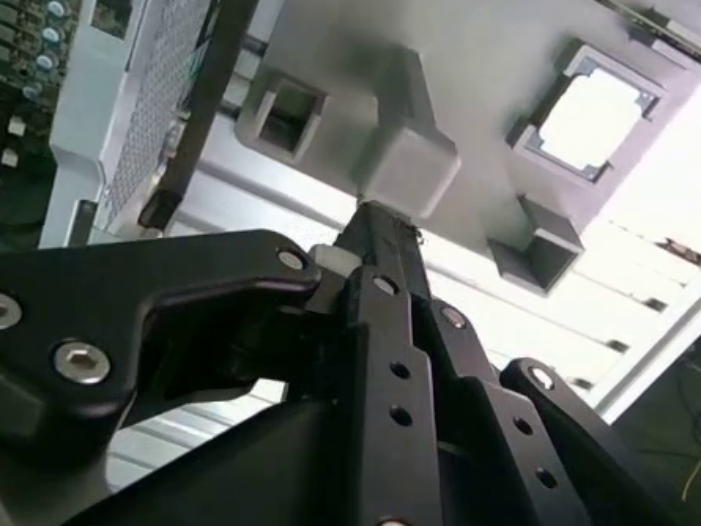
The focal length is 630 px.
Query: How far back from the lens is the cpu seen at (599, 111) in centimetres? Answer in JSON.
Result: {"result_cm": 33.4}
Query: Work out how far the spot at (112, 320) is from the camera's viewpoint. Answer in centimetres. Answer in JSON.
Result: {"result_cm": 7.8}
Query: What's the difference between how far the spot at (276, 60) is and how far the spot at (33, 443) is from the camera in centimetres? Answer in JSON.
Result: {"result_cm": 27.4}
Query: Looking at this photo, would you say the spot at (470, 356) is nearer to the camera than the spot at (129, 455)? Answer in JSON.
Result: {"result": true}
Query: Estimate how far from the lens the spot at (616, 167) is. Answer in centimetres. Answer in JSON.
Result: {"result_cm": 36.5}
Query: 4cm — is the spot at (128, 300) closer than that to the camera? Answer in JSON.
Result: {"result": false}
